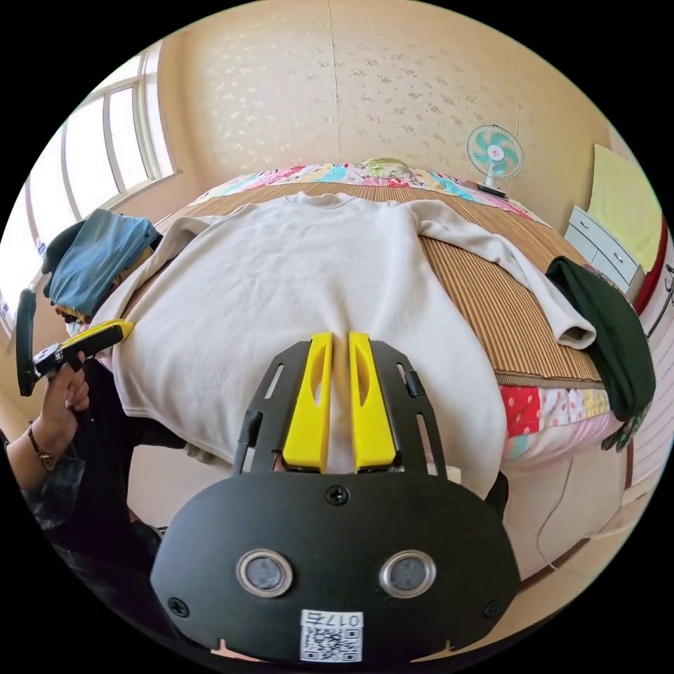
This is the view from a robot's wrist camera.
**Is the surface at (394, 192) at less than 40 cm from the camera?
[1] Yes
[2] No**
2

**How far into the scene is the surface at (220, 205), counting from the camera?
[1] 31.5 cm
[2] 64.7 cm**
2

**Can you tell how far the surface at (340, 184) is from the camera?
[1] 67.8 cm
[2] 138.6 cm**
1

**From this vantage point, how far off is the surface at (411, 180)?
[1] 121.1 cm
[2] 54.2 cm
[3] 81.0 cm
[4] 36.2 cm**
3

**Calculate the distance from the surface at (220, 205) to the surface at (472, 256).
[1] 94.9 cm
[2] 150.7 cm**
1

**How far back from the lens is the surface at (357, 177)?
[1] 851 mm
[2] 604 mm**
1

